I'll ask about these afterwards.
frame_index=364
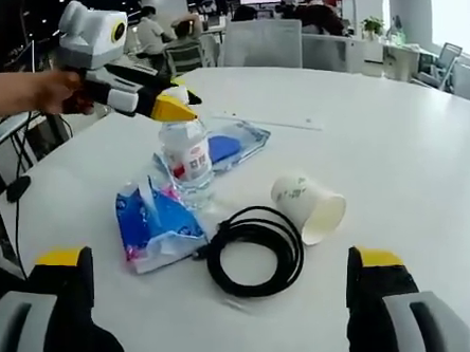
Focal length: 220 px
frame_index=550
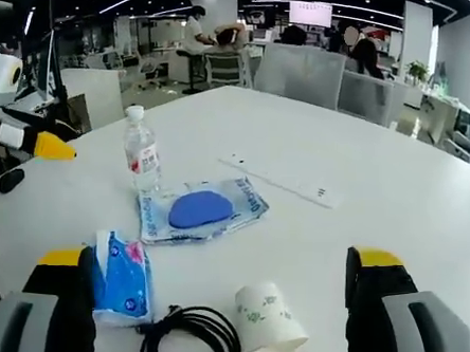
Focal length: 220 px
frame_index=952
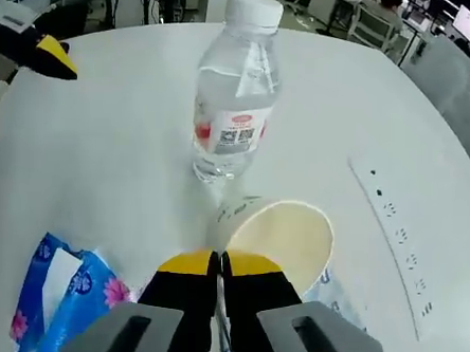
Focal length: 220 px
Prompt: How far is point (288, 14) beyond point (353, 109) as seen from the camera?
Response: 2.598m

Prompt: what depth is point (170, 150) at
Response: 0.253m

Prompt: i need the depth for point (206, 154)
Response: 0.189m

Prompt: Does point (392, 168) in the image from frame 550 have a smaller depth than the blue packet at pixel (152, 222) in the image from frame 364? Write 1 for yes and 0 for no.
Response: 0

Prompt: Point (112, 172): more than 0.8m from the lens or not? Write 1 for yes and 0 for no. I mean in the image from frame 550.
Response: 0

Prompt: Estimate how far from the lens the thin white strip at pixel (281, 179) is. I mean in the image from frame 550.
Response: 0.500m

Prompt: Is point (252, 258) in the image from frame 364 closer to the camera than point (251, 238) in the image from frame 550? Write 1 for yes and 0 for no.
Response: 1

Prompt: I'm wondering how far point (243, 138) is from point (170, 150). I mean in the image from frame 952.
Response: 0.119m

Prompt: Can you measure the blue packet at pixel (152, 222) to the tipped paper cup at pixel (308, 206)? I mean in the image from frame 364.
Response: 0.190m

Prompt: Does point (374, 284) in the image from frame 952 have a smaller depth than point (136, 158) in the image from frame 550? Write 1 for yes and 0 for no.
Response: 1

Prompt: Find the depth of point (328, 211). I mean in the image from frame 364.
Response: 0.250m

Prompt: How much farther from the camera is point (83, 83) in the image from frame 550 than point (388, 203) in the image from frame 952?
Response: 1.344m

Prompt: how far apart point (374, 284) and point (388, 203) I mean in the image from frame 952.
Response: 0.124m

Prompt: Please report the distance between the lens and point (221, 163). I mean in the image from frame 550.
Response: 0.541m

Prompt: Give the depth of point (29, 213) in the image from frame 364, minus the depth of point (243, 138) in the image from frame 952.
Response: 0.174m

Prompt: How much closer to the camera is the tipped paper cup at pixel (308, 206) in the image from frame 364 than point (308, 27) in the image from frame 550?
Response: 2.470m

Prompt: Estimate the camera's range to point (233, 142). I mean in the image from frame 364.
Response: 0.457m

